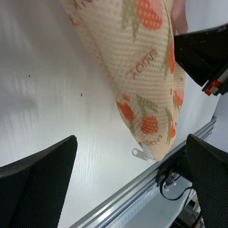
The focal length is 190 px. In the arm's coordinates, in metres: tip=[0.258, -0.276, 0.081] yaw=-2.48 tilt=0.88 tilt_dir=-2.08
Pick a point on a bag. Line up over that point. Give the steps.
Bag: at (143, 71)
Where the gripper would land: (76, 106)
Gap right in the image ≈ 0.011 m
Gap up in the image ≈ 0.053 m
Image right, in the arm's axes = (cos(yaw), sin(yaw)) = (cos(-2.48), sin(-2.48)) = (-0.789, -0.614)
Image up, in the arm's axes = (-sin(yaw), cos(yaw)) = (0.614, -0.789)
Move = gap right × image right + gap up × image up = 0.011 × (-0.789, -0.614) + 0.053 × (0.614, -0.789) = (0.024, -0.049) m
New position = tip + move = (0.258, -0.276) + (0.024, -0.049) = (0.282, -0.325) m
Distance to move = √(0.024² + (-0.049)²) = 0.055 m
Lined up before the move (within 0.02 m)? 0.055 ≥ 0.02, so no
